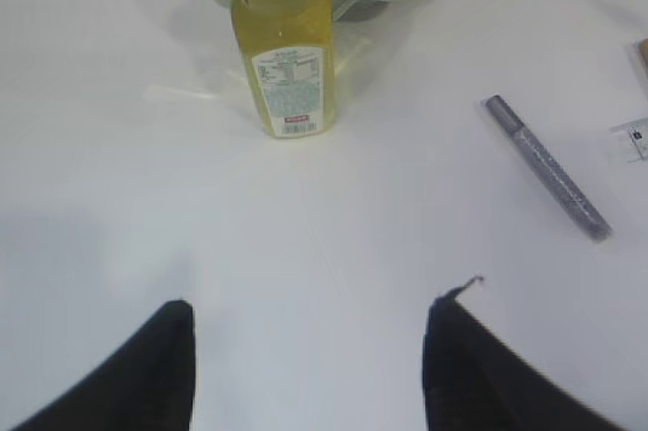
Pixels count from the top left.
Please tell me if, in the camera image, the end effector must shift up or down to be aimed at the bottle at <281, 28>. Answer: up
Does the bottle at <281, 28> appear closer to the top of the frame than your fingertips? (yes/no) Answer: Yes
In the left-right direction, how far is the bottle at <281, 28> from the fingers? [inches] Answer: 0.5 left
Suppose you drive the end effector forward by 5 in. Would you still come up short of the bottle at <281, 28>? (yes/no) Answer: Yes
